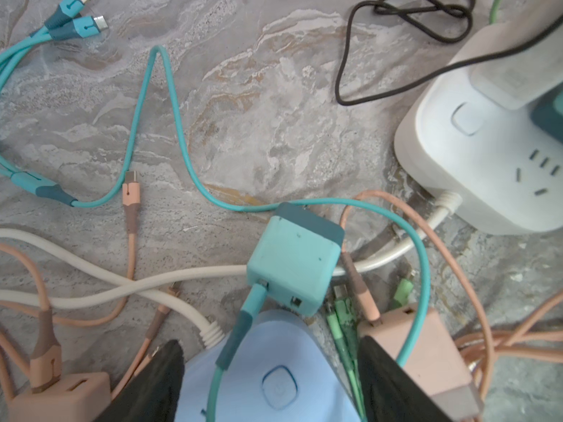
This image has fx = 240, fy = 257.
Would shifting the teal plug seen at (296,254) to the left, in the camera's view, reduce its clearance from the socket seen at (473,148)? no
Taking image rows numbered from the bottom, is the row of the teal plug minus the row of the socket negative or positive? negative
Turning the picture 90 degrees anticlockwise into portrait, which half would hold the socket, the bottom or top? top
